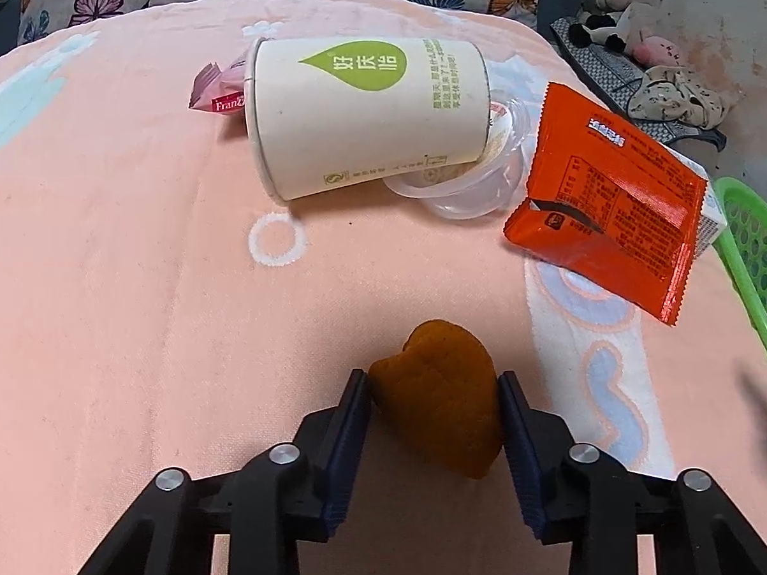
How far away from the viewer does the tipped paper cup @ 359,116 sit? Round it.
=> ~5 inches
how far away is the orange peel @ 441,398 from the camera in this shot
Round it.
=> ~4 inches
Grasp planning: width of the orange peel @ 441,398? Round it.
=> ~2 inches
